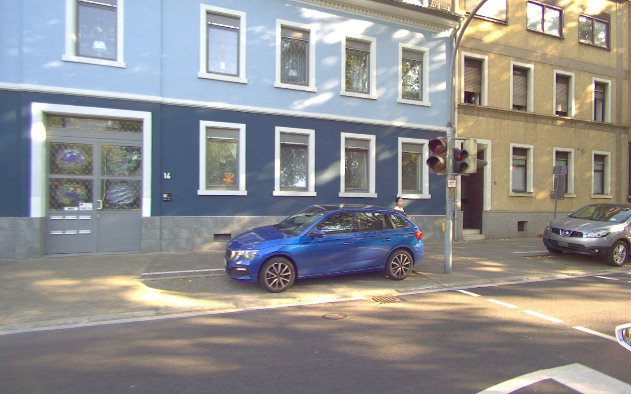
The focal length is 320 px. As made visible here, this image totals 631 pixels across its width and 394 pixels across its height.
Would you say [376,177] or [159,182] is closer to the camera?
[159,182]

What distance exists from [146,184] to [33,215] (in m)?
2.65

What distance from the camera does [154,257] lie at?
8.12m

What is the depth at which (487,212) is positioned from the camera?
1302cm

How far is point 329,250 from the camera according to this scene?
6.18 meters

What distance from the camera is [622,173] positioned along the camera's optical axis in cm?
1593

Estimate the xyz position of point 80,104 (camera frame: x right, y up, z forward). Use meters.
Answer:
(-6.23, 2.40, 8.48)

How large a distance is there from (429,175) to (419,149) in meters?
1.02

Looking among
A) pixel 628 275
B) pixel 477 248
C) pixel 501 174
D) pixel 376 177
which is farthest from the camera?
pixel 501 174

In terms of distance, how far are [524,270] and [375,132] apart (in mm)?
6124

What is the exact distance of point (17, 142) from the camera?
8115mm

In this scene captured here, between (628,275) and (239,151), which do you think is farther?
(239,151)

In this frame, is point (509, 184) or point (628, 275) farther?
point (509, 184)

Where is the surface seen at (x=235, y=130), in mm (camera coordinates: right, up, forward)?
(-2521, 2029, 9927)

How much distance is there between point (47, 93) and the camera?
8.30m

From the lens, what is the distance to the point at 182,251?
9.00 meters

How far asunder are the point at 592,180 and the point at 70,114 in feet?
69.1

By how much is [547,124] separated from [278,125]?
39.7ft

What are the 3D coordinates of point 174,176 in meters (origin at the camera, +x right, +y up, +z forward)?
(-4.11, 0.62, 9.27)

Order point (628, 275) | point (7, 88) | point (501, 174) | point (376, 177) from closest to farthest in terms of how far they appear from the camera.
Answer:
point (628, 275)
point (7, 88)
point (376, 177)
point (501, 174)

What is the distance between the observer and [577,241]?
8573 millimetres

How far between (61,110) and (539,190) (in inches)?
684

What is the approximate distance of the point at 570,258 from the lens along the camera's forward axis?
9171 mm
